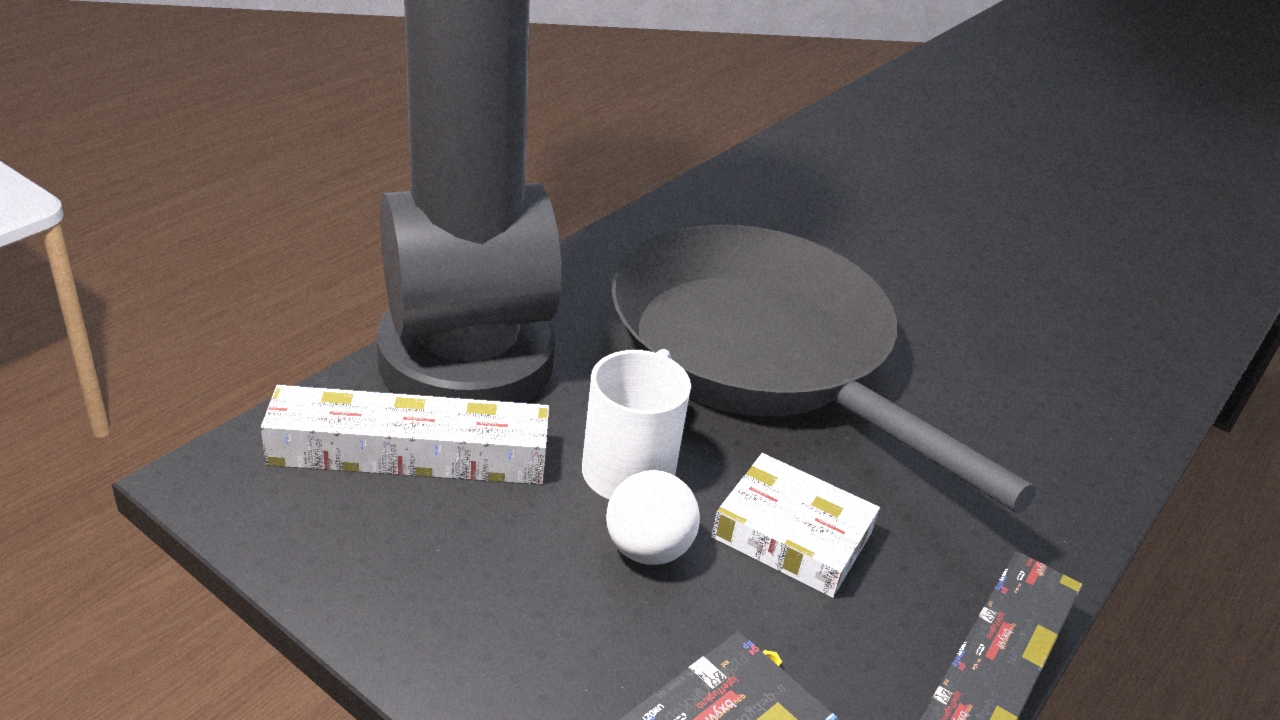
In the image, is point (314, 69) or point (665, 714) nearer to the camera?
point (665, 714)

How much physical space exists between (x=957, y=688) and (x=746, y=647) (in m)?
0.126

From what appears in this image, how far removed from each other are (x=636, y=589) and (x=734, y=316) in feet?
1.068

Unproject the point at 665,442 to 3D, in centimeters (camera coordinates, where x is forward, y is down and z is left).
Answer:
(77.5, 5.7, -1.8)

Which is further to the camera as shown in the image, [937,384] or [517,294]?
[937,384]

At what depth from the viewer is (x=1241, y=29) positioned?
1.766 metres

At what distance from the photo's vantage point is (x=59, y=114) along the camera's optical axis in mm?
2861

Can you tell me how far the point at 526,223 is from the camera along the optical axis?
807mm

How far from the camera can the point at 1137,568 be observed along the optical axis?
2005mm

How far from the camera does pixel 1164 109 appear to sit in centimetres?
147.8

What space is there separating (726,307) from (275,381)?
4.542ft

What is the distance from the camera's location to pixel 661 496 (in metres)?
0.725

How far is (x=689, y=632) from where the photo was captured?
71.7cm

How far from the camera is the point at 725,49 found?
12.041 ft

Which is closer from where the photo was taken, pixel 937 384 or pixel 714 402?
pixel 714 402

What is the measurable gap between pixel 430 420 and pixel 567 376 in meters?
0.147

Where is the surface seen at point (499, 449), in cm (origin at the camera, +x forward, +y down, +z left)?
(78.5, 6.2, 9.8)

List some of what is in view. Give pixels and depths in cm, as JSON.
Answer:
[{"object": "ball", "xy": [653, 517], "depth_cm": 72.0}, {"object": "box", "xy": [405, 434], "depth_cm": 77.9}]
